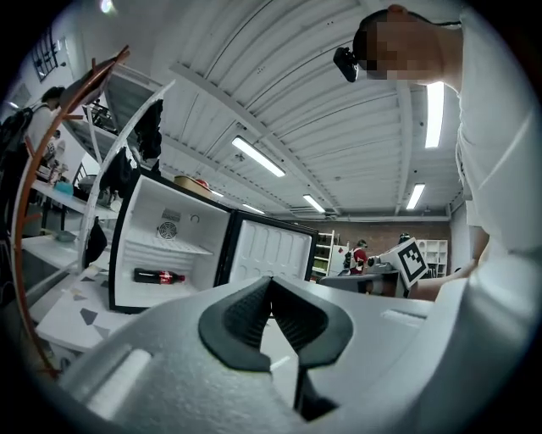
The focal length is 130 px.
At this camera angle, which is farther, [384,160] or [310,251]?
[384,160]

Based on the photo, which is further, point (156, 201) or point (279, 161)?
point (279, 161)

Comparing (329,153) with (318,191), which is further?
(318,191)

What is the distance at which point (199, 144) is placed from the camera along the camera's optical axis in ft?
8.508

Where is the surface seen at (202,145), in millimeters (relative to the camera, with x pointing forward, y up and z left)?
(2623, 1661, 1604)

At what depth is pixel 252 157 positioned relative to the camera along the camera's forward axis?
2.187 metres

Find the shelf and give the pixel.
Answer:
(166, 247)

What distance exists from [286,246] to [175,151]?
3890 mm

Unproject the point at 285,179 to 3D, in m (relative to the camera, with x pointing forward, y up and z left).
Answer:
(3.366, 0.966, -0.423)

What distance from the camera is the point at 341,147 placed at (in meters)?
1.917

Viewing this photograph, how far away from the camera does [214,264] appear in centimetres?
53.1

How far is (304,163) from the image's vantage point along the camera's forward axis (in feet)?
8.582

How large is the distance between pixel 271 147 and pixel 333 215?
10.916 ft

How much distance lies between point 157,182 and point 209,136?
2.682 metres

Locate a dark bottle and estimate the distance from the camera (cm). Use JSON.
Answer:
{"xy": [157, 275], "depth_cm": 42.6}

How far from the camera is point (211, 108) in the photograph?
5.300 feet

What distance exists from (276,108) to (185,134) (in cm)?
212.9

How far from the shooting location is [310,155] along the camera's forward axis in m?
2.346

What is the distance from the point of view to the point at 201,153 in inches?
117.31
